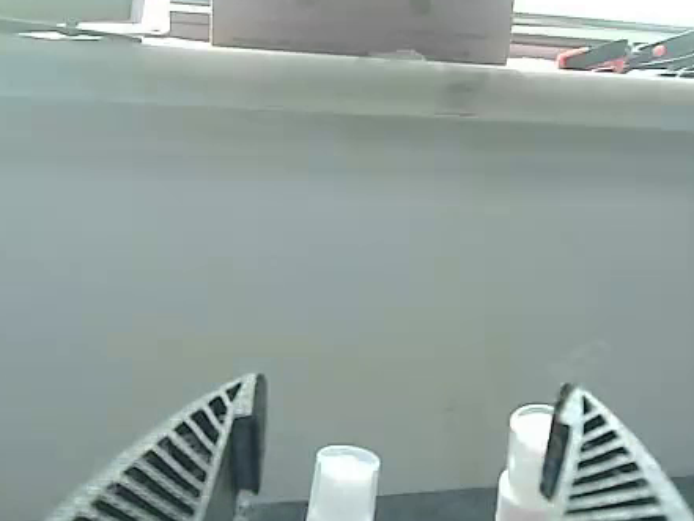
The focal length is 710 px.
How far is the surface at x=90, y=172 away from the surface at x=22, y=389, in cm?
13.1
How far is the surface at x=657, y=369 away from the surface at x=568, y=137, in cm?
17.5
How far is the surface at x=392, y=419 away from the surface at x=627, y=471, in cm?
36.2
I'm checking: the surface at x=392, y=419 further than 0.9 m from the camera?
No.
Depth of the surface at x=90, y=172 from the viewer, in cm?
38.3
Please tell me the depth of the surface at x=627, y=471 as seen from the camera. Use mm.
99
